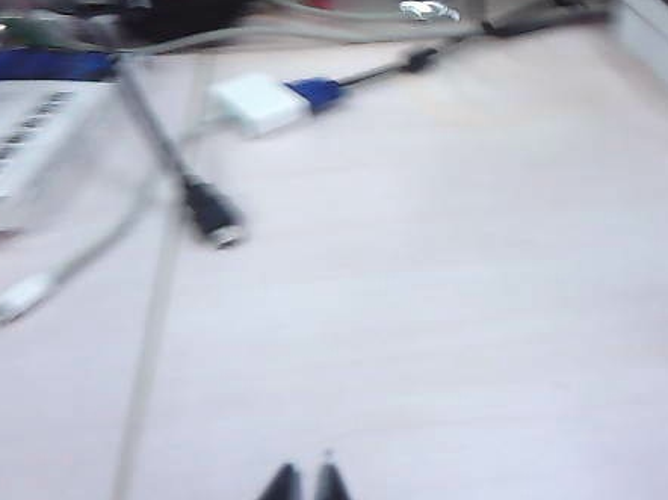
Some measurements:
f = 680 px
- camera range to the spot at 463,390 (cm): 26
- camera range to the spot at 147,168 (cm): 40
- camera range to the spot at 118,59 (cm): 47
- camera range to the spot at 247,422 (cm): 26
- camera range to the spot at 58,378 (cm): 28
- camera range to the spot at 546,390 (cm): 26
